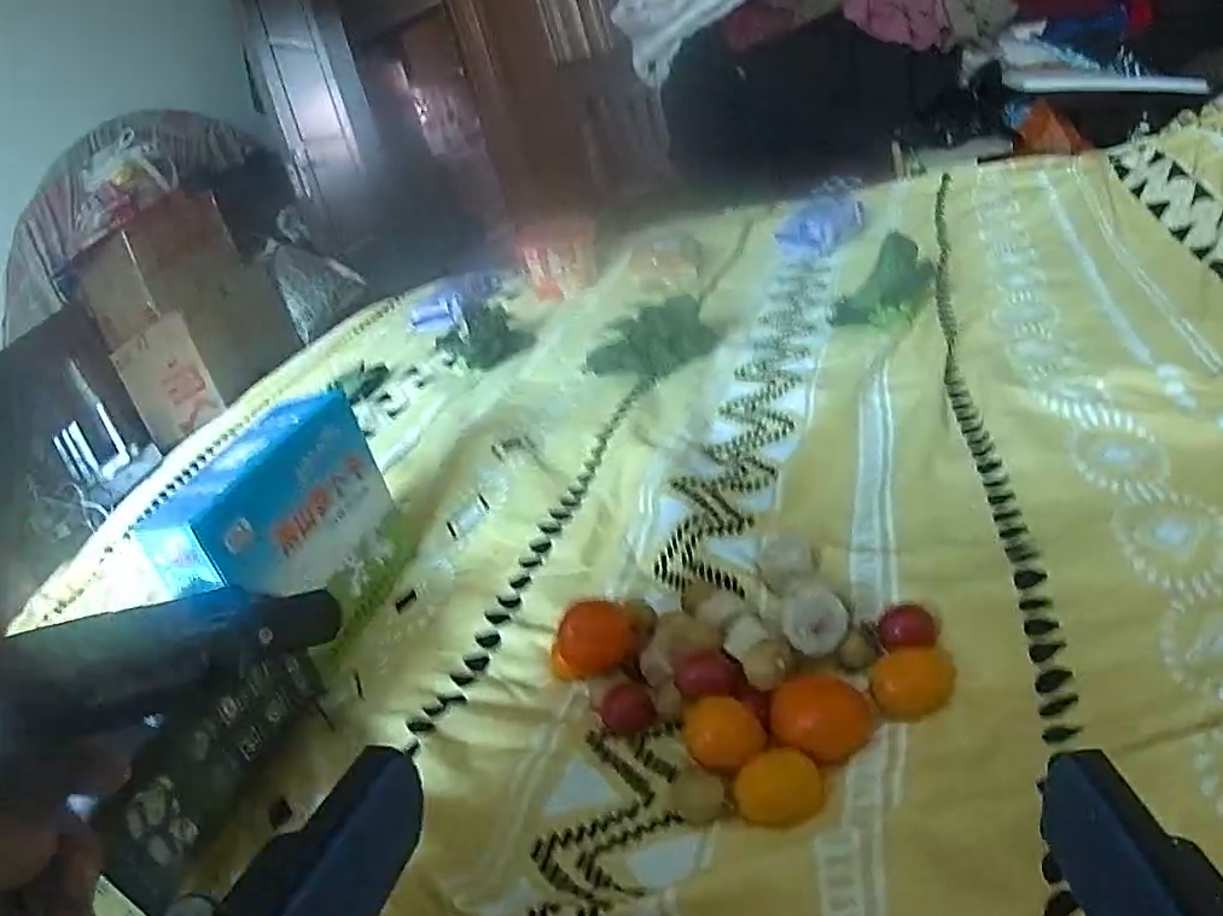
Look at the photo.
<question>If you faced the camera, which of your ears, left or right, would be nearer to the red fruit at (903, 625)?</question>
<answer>Left</answer>
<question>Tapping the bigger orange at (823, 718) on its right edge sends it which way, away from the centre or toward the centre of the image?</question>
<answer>Toward the centre</answer>
